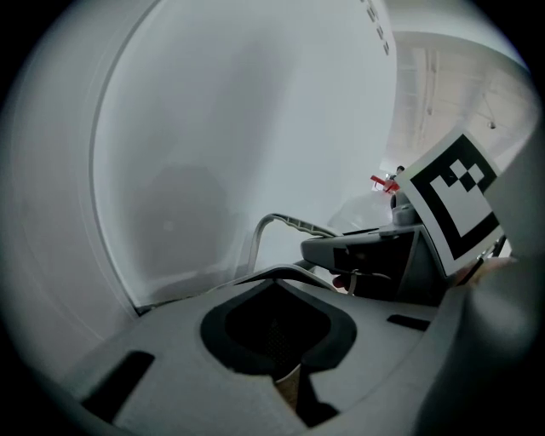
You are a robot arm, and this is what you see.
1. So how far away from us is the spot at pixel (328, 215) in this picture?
47.5 centimetres
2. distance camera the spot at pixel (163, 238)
15.7 centimetres
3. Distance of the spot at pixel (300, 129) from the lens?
22.2 centimetres
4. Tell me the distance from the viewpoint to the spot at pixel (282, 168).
24.0 centimetres
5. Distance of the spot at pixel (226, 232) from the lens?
22.7 centimetres
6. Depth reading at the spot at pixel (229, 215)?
21.6 centimetres
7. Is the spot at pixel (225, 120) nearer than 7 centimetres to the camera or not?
No
